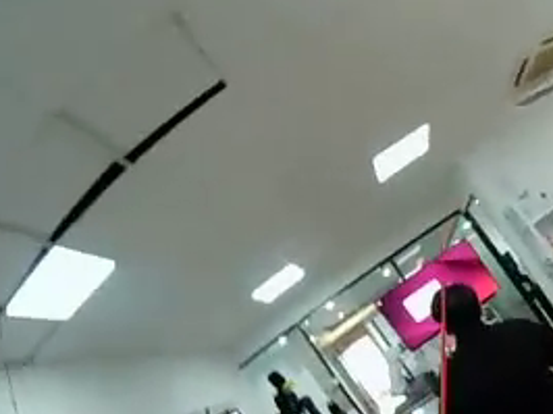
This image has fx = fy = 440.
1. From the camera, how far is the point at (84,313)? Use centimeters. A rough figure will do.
300
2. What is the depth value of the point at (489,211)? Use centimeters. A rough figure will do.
457
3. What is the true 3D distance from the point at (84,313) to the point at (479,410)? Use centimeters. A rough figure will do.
275
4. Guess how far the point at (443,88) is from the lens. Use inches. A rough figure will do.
126
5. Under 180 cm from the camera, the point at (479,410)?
Yep.
